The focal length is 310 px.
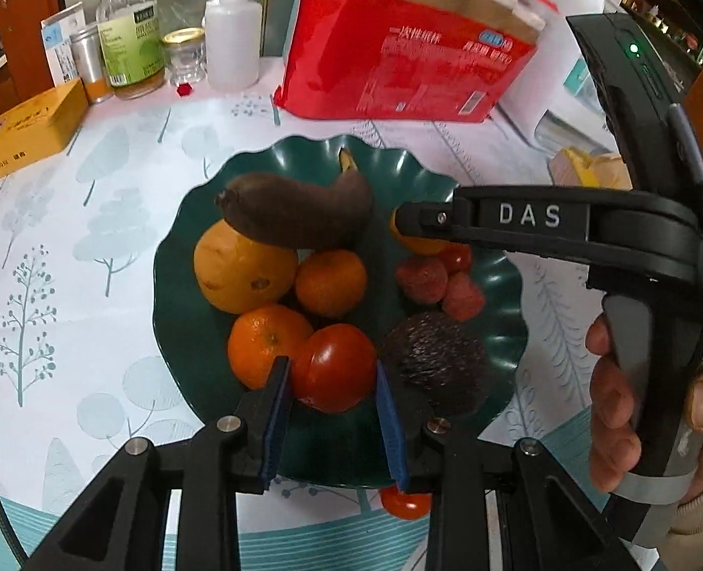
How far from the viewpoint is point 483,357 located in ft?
0.455

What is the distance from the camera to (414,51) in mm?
214

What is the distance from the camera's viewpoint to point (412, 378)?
0.421 ft

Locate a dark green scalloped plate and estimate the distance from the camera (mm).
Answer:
[405,177], 236 mm

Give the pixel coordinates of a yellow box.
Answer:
(25, 134)

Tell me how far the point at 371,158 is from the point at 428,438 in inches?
8.29

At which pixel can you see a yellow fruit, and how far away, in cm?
(243, 271), 13.9 cm

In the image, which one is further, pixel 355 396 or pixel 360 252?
pixel 360 252

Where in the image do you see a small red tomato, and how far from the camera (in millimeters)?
(405, 501), 129 millimeters

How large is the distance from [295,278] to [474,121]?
1.132 feet

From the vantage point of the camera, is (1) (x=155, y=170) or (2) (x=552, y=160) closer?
(1) (x=155, y=170)

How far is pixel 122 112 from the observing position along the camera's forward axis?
0.238 m

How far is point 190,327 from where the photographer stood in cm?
14.7

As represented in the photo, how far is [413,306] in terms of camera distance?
19.8cm

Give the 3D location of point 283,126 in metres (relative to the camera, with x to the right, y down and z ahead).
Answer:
(-0.063, -0.151, 0.264)

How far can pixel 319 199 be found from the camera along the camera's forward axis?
0.457 feet

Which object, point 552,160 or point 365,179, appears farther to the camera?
point 552,160

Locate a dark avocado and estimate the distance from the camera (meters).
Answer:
[438,362], 0.131 meters

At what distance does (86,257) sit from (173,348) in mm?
117

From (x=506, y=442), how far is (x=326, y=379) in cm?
15.4

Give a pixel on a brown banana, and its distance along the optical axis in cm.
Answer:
(295, 211), 12.2 cm

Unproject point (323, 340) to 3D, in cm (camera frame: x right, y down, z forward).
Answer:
(-1.0, 2.0, 11.1)

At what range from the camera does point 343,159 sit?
0.224m
